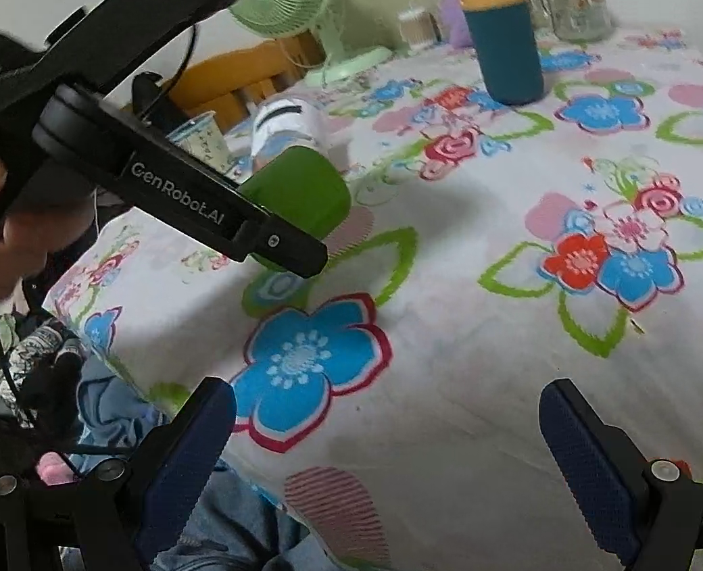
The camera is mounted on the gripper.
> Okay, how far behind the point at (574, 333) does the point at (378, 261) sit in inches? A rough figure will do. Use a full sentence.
Taking the point at (574, 333) as the reference, the point at (378, 261) is farther away by 3 inches.
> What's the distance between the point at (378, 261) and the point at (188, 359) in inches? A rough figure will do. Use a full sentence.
Measured point to point, the point at (378, 261) and the point at (188, 359) are 5 inches apart.
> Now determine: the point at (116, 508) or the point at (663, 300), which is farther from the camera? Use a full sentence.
For the point at (116, 508) versus the point at (663, 300), the deeper object is the point at (663, 300).
